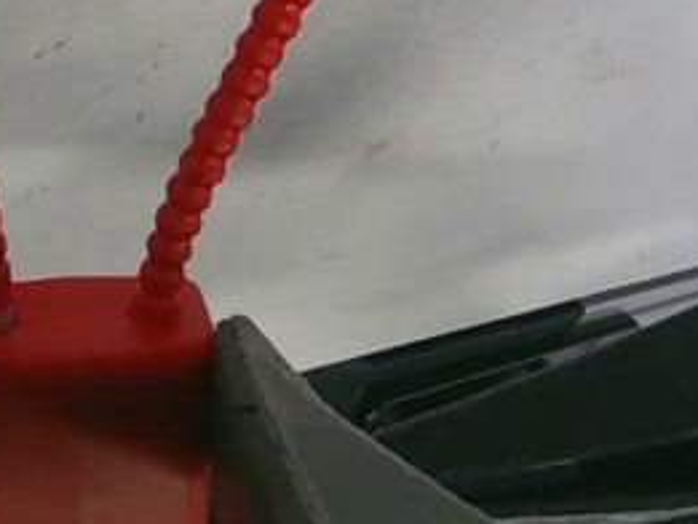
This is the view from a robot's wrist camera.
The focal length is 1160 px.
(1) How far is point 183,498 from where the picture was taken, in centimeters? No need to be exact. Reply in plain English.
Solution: The depth of point 183,498 is 14 cm.
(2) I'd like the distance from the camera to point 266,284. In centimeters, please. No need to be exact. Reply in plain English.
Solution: Relative to the camera, point 266,284 sits at a depth of 32 cm.
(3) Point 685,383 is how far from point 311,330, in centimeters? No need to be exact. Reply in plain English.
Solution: The distance separating point 311,330 and point 685,383 is roughly 19 cm.
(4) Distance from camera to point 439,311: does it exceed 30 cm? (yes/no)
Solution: yes
